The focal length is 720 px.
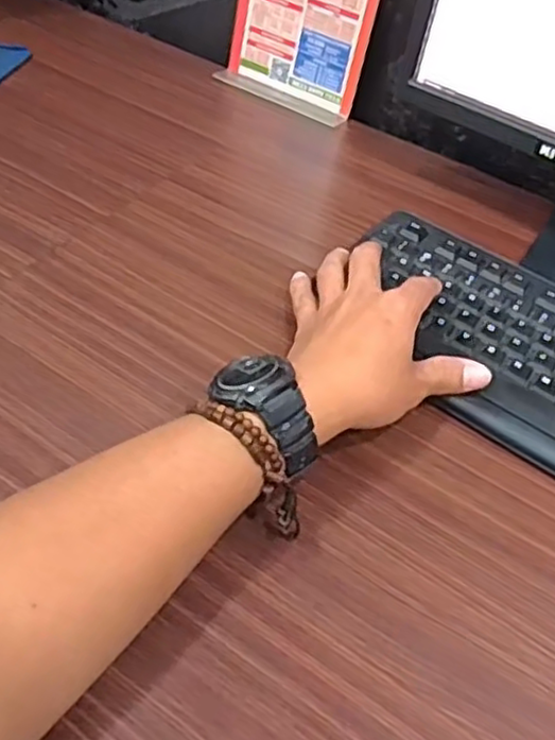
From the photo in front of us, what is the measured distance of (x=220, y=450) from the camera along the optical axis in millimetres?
338

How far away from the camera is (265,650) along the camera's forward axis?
1.155 ft

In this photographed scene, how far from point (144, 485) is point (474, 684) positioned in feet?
0.59

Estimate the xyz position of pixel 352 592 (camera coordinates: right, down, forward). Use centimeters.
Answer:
(3.8, 11.2, 37.7)

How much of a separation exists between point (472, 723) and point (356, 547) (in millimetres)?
96

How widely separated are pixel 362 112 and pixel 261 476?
505 mm

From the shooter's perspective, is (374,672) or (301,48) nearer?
(374,672)

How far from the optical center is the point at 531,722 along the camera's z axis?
34.3 cm

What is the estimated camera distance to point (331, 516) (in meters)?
0.40

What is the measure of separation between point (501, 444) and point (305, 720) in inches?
7.88

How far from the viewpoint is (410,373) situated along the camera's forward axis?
415 mm

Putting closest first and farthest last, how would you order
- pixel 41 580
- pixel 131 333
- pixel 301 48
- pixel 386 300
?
1. pixel 41 580
2. pixel 386 300
3. pixel 131 333
4. pixel 301 48

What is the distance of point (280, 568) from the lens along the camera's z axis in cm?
37.9

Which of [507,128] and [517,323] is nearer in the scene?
[517,323]

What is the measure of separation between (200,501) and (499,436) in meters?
0.21

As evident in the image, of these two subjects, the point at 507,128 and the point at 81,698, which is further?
the point at 507,128

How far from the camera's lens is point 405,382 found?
0.41 m

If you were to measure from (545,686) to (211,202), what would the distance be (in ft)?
1.37

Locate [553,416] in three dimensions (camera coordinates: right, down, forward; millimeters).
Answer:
(169, 27, 448)

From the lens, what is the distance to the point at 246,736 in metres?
0.33

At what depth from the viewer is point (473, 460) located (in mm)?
439

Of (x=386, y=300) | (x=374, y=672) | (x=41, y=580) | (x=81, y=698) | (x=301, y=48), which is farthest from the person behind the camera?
(x=301, y=48)

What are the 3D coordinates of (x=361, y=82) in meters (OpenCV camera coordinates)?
(0.085, -0.293, 0.706)
